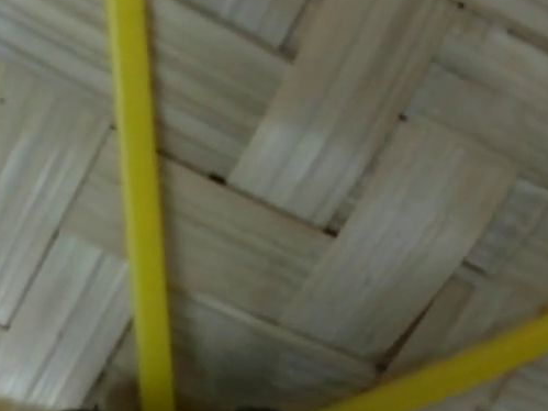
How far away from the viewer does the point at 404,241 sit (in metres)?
0.119

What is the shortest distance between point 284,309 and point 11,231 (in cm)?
3.4

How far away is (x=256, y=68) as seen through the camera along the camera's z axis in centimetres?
11.0

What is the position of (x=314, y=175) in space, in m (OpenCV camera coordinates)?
(0.005, -0.003, 0.115)

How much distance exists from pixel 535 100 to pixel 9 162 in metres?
0.059

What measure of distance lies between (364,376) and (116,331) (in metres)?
0.031

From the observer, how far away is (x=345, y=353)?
0.123m

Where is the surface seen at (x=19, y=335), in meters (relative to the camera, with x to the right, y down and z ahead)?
(-0.031, 0.016, 0.119)

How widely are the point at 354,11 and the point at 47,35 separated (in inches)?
1.30

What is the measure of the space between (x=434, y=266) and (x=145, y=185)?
35 millimetres

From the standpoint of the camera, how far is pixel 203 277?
11.8 cm

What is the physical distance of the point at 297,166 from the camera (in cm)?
11.4

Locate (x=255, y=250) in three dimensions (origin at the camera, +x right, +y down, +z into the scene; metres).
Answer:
(-0.002, 0.005, 0.117)

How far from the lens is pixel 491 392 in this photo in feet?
0.418

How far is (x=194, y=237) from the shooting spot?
116 millimetres

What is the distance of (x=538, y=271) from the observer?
122 mm

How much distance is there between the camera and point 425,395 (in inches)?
4.89
